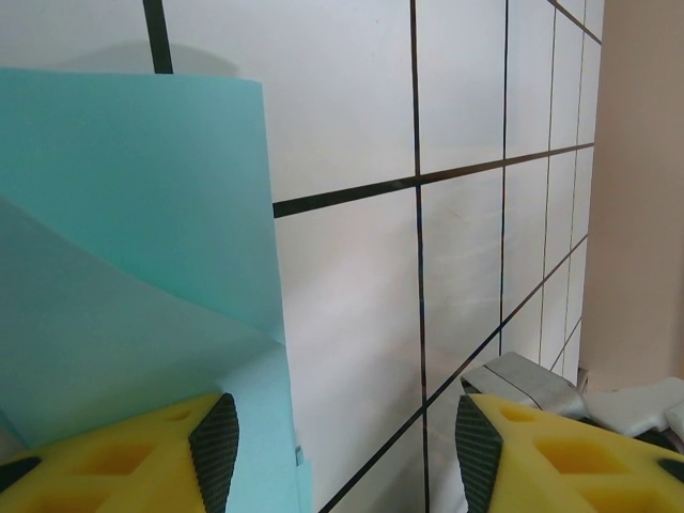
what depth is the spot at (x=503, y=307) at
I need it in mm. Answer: 265 mm
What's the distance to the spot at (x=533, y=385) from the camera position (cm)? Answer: 13.7 cm
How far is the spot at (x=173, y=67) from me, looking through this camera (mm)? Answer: 84 mm
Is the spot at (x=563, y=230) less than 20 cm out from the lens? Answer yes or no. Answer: no
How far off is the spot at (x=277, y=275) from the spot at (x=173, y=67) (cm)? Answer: 5.3 cm
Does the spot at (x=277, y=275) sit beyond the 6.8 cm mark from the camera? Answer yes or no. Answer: yes
